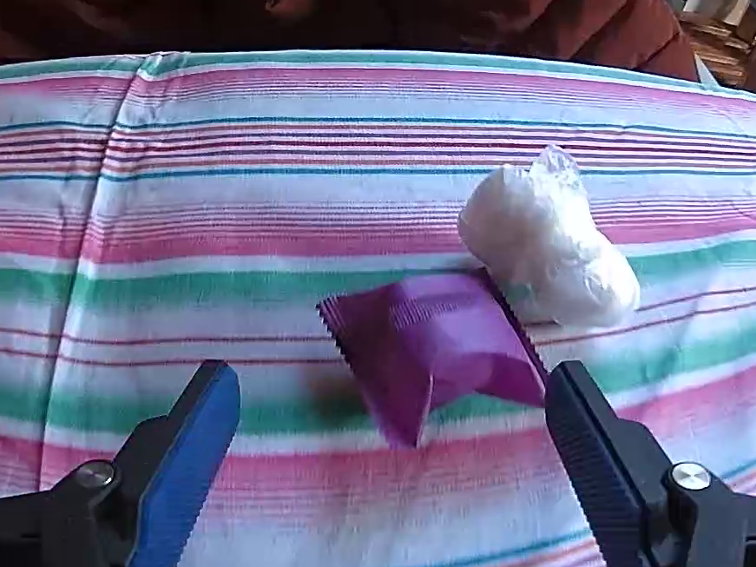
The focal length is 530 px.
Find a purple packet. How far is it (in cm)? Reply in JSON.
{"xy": [424, 343], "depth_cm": 13.8}
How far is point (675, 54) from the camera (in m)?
0.40
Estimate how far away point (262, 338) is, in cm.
16.9
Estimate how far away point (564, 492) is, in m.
0.15
